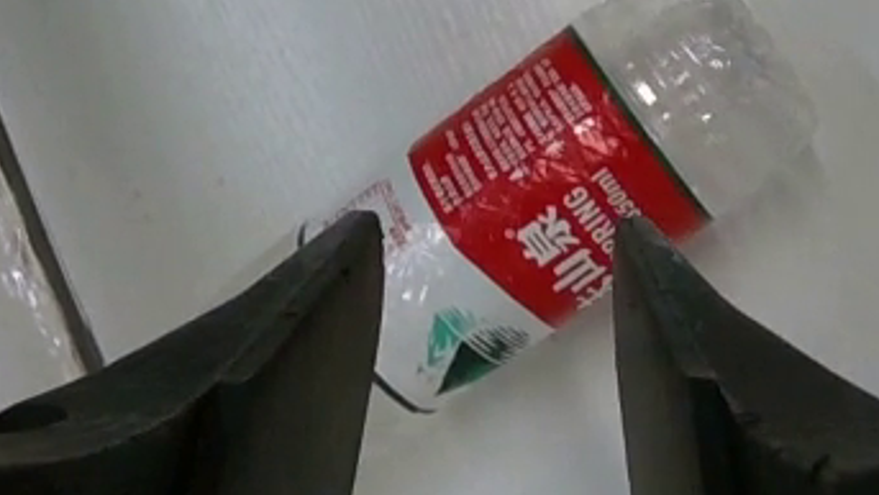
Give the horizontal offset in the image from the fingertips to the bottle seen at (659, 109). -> 3.6 cm to the right.
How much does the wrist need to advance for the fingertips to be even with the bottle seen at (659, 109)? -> Approximately 7.4 cm.
